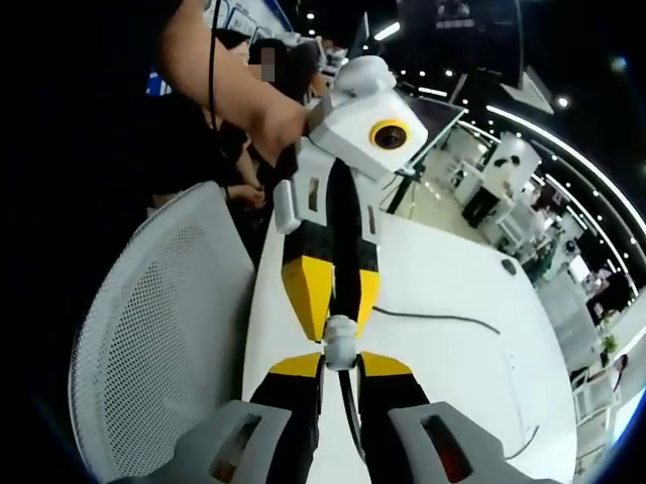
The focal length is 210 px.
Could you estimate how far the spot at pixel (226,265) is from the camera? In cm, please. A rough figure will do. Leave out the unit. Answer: 27
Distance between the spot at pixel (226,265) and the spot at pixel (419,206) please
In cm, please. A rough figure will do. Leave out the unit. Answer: 286
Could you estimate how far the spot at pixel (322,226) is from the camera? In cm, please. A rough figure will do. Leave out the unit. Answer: 13
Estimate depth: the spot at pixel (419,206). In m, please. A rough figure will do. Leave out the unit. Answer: 2.72
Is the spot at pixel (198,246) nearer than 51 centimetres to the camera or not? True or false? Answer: True
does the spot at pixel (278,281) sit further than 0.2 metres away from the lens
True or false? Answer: True
